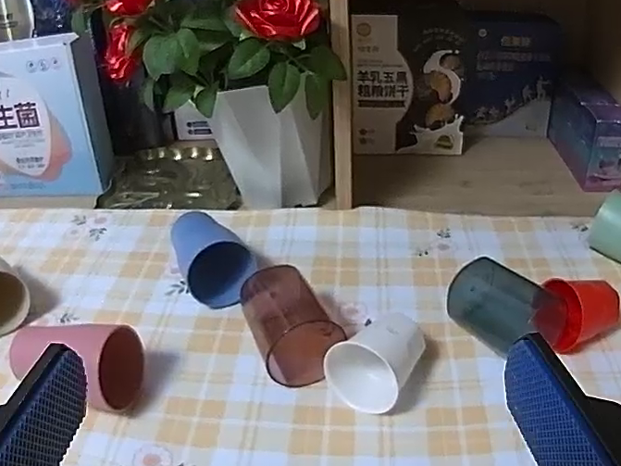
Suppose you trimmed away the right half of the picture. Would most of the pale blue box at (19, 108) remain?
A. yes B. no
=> A
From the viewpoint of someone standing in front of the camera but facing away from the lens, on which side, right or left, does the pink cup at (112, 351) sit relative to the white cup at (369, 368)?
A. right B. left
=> B
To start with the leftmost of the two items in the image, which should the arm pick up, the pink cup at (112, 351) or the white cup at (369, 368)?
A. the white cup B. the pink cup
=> B
